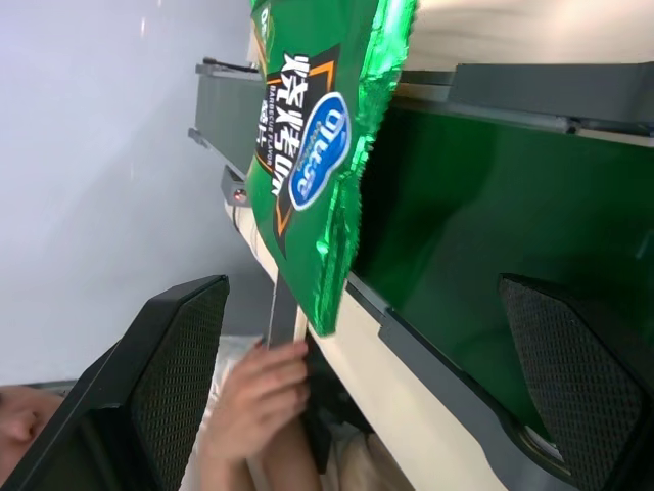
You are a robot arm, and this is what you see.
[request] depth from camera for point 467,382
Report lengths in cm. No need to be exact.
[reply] about 12 cm
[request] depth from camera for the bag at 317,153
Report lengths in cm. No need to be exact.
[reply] about 14 cm
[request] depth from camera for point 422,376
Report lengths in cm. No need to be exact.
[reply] about 14 cm
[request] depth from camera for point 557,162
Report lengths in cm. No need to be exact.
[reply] about 10 cm
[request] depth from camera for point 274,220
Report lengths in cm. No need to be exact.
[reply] about 18 cm
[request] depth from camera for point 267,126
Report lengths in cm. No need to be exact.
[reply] about 20 cm
